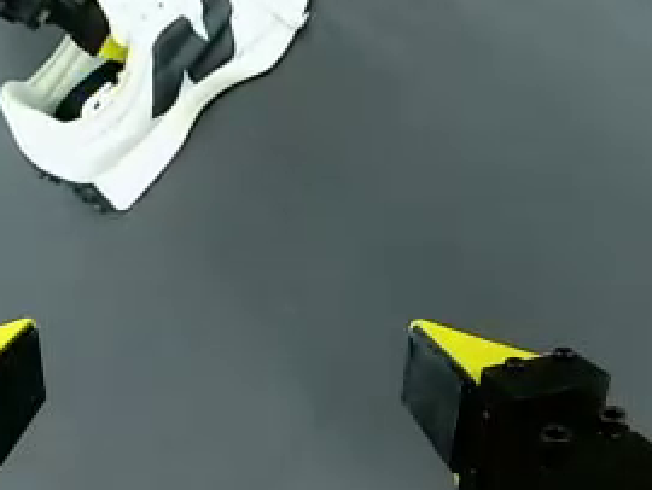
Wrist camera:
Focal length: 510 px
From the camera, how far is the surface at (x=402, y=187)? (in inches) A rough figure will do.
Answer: roughly 13in
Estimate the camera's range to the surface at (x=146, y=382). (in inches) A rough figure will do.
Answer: roughly 13in
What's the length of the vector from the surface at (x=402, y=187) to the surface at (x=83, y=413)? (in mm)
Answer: roughly 271mm
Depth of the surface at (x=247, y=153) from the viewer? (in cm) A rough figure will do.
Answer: roughly 35cm
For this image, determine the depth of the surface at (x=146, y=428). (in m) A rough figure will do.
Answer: roughly 0.32m
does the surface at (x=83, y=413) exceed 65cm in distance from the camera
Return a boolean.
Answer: false
